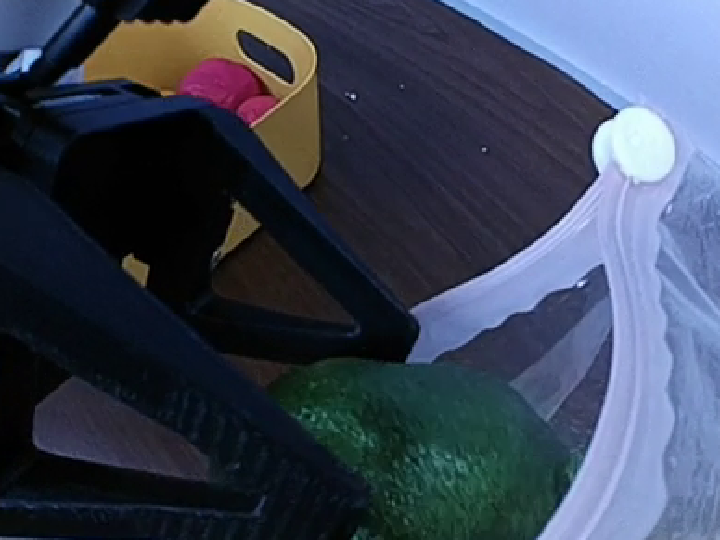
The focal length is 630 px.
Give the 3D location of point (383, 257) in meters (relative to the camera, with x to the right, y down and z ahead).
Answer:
(0.018, -0.010, 0.478)

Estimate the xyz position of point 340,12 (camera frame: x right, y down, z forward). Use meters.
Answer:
(-0.020, -0.285, 0.657)

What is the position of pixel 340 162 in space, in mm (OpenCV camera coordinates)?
(-16, -92, 535)

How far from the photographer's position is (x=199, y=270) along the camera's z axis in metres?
0.159

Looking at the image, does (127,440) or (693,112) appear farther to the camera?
(693,112)

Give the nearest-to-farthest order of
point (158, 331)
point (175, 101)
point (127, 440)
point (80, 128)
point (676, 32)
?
point (158, 331) → point (80, 128) → point (175, 101) → point (127, 440) → point (676, 32)

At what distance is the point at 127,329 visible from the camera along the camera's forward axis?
0.251 feet

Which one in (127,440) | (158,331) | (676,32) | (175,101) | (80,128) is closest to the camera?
(158,331)

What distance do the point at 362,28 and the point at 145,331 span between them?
617 millimetres

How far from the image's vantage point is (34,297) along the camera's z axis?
71mm

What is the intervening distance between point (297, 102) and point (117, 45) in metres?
0.206

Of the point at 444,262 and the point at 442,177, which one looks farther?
the point at 442,177

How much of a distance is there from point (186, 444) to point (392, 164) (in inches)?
11.07

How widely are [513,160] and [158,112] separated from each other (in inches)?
17.00

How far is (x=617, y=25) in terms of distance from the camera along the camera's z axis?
0.516m

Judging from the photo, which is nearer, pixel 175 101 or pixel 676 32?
pixel 175 101

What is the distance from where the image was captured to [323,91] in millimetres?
585

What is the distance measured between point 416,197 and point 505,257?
0.090 meters

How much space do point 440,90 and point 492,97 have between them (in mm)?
50

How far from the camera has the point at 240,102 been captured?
1.654 feet

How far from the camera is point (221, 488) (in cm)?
9.4

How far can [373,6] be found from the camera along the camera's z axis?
25.95 inches

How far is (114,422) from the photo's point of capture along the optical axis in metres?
0.421
